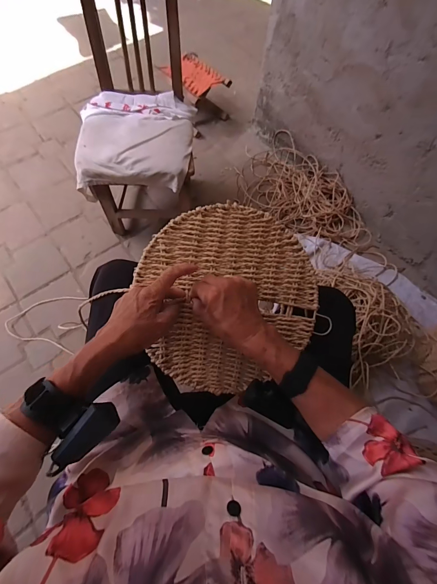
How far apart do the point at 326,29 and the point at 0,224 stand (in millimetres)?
1350

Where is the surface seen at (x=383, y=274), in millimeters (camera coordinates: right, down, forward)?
(664, -69, 1146)

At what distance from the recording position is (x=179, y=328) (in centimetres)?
43.1

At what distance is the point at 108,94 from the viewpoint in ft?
3.004

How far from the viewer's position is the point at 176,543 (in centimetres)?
21.1

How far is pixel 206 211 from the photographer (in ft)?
1.445

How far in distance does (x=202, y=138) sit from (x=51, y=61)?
1.316m

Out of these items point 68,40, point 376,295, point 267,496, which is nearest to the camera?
point 267,496

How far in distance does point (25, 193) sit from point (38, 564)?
4.488ft

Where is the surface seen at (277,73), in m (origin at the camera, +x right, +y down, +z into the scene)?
(0.235, -0.869, 1.133)

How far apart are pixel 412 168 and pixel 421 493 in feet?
3.361

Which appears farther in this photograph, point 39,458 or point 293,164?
point 293,164

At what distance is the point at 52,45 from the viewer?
1862mm

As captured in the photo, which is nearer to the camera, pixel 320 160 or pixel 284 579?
pixel 284 579

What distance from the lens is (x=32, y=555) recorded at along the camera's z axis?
0.204m

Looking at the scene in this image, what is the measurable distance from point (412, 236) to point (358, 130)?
0.459 meters

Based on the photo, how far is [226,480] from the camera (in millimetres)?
274

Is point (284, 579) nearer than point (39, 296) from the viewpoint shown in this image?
Yes

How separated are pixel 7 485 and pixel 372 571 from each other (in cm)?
33.4

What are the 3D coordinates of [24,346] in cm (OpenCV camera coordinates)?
(-63.4, 17.7, 93.3)

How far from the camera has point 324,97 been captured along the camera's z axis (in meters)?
1.045

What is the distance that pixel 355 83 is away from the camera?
3.072 feet

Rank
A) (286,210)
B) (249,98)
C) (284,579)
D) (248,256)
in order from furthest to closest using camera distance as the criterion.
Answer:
(249,98), (286,210), (248,256), (284,579)
